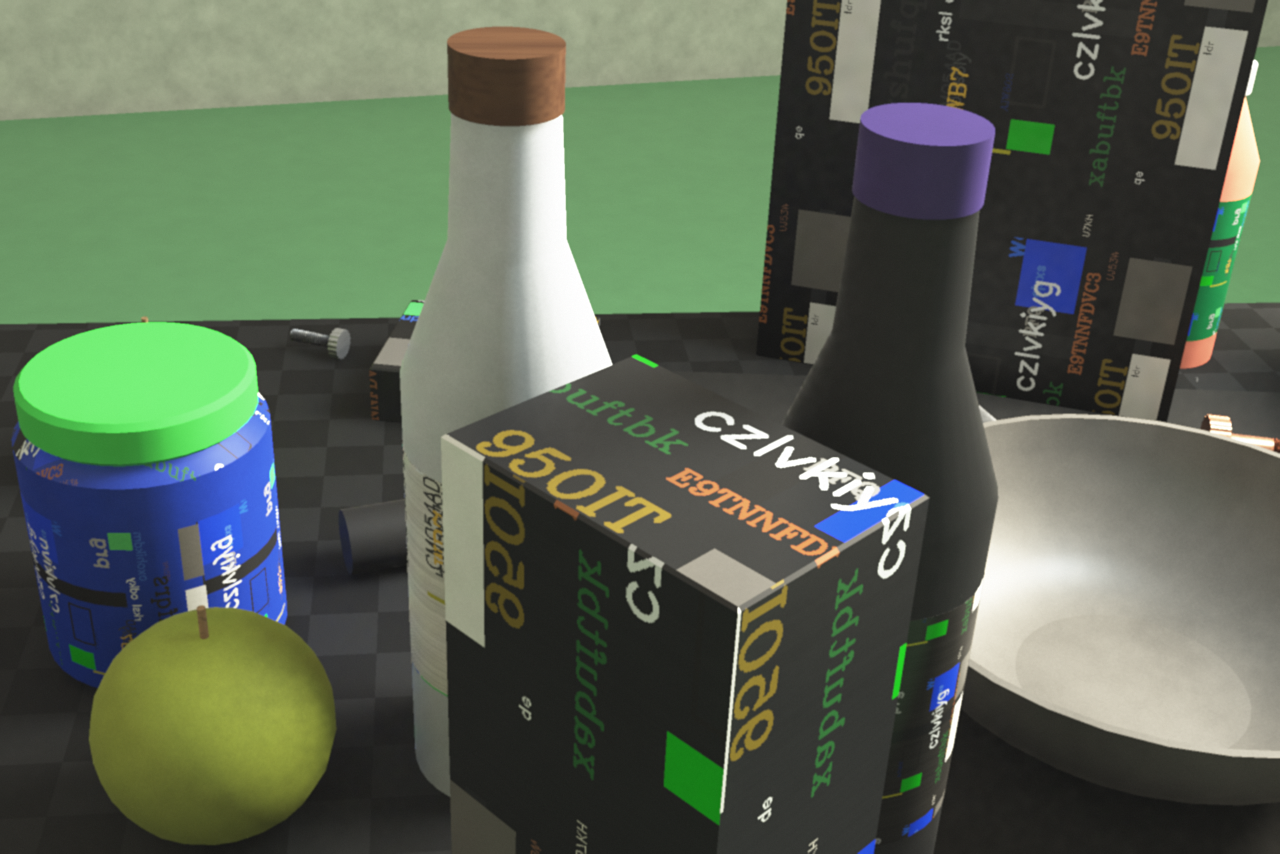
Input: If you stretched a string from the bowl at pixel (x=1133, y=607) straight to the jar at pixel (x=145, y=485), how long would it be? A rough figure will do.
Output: approx. 36 centimeters
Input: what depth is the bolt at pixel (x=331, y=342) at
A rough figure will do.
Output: approx. 73 centimeters
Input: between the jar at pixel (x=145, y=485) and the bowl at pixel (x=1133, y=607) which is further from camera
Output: the bowl
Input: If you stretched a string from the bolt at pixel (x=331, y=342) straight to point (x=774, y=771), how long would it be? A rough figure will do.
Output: approx. 46 centimeters
